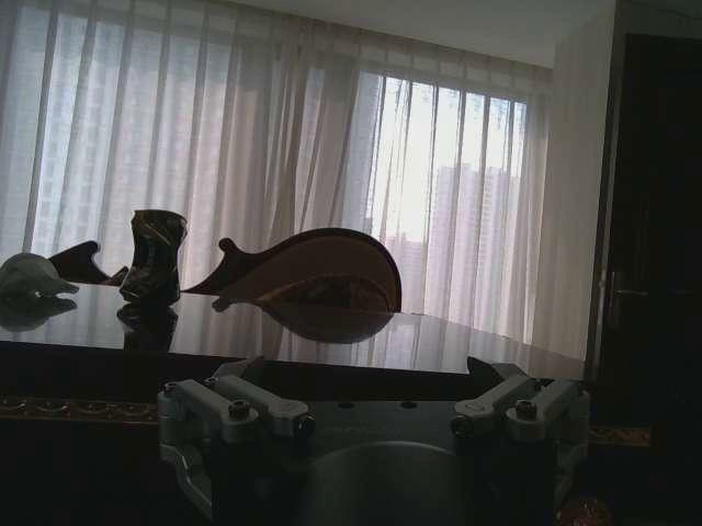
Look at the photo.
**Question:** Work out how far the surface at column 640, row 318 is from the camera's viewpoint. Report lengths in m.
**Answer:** 1.769 metres

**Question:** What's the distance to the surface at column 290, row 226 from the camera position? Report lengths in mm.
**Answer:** 2552 millimetres

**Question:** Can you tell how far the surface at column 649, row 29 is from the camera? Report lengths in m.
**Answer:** 1.987 metres

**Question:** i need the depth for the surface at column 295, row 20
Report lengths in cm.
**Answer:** 257.0 centimetres

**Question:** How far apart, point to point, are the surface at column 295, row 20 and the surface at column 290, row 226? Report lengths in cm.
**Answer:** 125.0 centimetres

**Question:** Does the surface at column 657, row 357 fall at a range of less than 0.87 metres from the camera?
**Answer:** no

